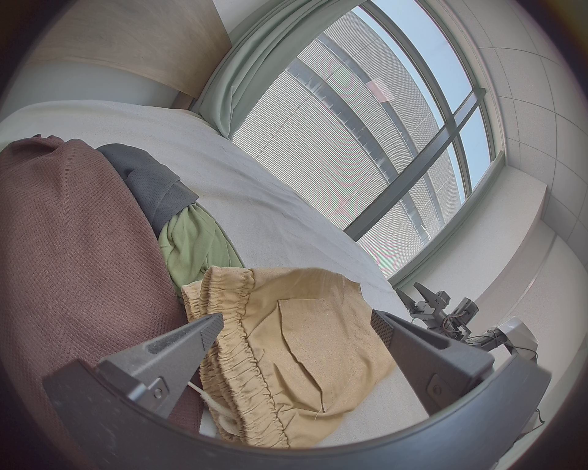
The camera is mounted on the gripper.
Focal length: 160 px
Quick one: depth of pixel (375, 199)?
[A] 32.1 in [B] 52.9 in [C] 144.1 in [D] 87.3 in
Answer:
[B] 52.9 in
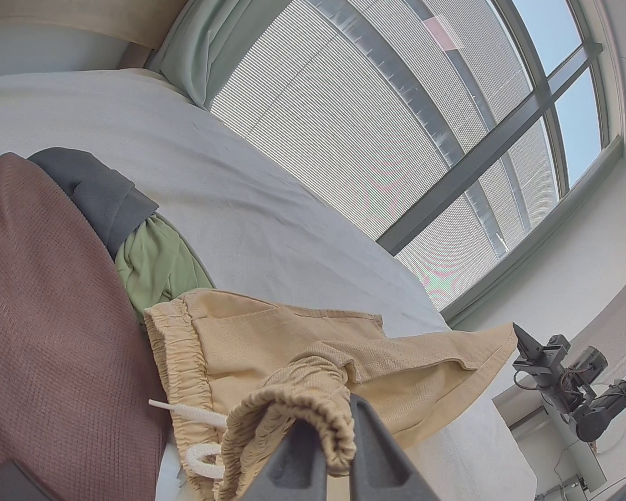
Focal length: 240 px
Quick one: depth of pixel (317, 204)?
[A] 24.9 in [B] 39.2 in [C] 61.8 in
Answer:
[B] 39.2 in
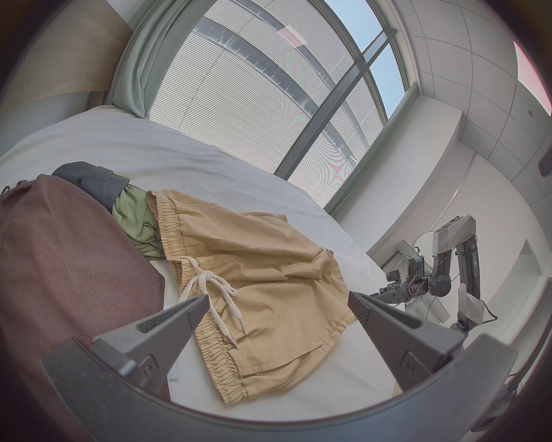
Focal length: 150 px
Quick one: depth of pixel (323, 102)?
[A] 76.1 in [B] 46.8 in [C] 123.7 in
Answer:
[B] 46.8 in
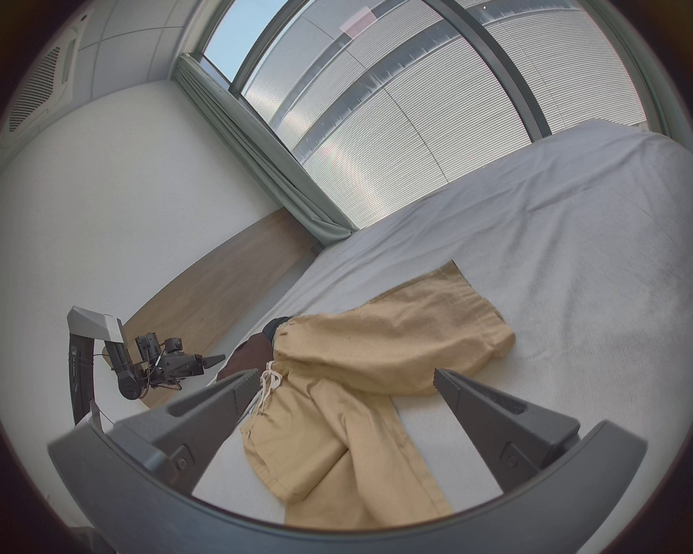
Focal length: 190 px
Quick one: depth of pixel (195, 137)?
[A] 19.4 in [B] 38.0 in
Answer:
[B] 38.0 in
